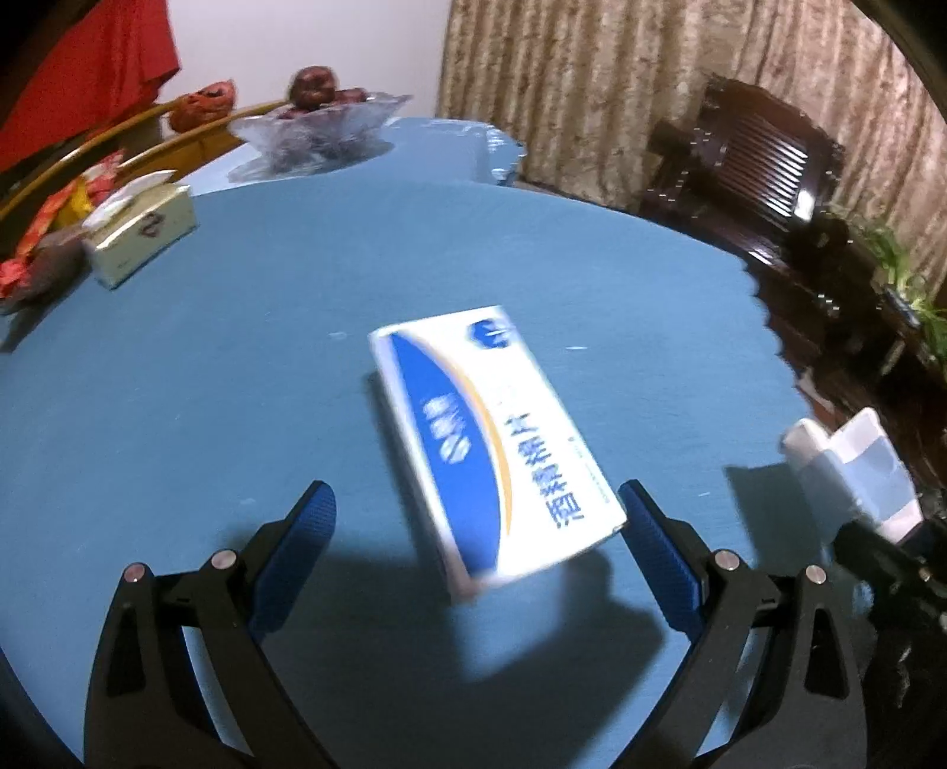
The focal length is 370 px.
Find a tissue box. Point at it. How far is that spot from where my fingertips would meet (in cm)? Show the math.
Where the fingertips would meet: pixel (476, 483), depth ≈ 13.1 cm
Tissue box: pixel (511, 487), depth ≈ 10.1 cm
Ahead = object depth - fingertip depth = 10.1 - 13.1 = -3.0 cm
Right of the fingertips ≈ 1.0 cm
Down from the fingertips ≈ -0.7 cm
Total distance = sqrt(ahead^2 + right^2 + down^2) = sqrt((-3.0)^2 + 1.0^2 + (-0.7)^2) = 3.2 cm
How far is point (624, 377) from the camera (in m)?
0.177
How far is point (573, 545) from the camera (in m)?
0.091
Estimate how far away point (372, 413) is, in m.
0.150
